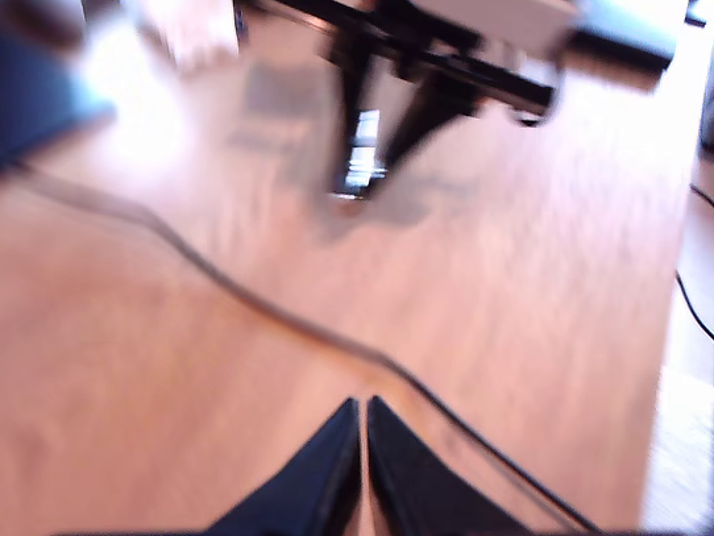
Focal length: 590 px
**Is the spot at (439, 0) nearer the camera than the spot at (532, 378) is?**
Yes

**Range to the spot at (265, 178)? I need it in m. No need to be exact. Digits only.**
0.43

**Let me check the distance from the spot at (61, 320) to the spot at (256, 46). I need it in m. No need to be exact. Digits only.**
0.32

